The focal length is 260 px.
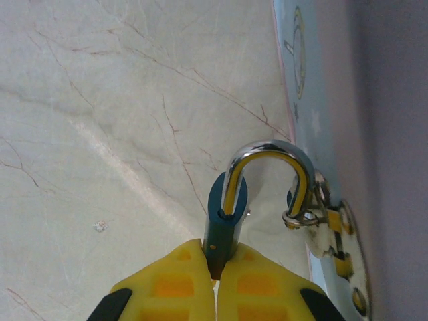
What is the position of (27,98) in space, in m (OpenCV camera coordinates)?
(-0.085, -0.029, 0.121)

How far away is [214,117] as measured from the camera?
111 mm

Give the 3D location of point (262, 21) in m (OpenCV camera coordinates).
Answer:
(0.020, -0.055, 0.102)

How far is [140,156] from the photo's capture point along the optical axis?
119 mm

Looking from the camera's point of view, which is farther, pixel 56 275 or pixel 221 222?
pixel 56 275

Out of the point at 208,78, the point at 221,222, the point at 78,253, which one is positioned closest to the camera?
the point at 221,222

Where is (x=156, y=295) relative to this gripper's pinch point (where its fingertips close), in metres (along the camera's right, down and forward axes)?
(-0.015, -0.002, -0.027)

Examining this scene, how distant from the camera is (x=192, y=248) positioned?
8.7 centimetres

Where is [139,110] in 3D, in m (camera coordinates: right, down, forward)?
(-0.032, -0.022, 0.115)

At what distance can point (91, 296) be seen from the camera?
0.137 meters

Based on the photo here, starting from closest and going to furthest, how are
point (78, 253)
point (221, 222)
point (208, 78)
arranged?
point (221, 222) < point (208, 78) < point (78, 253)

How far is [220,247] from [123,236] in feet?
0.223

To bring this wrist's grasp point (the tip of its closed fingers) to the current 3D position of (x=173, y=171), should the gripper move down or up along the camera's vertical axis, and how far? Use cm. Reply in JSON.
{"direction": "up", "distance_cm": 3.1}

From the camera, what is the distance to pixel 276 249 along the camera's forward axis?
0.119m

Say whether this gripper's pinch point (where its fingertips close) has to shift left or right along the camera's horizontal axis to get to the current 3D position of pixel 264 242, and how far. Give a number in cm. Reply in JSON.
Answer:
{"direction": "right", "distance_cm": 2.3}

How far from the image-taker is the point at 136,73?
112 millimetres

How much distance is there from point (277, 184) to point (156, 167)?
54mm

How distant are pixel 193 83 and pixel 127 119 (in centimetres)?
3.3

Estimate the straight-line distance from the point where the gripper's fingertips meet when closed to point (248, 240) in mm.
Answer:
31

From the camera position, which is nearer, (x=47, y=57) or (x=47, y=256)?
(x=47, y=57)

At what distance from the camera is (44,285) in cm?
14.0

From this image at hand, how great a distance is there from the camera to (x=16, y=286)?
143 mm

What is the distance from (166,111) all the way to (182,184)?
3.3cm

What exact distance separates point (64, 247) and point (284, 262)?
0.110 m

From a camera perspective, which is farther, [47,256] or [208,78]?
[47,256]

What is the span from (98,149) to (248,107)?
7.1 centimetres

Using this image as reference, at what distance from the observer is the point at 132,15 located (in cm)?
10.8
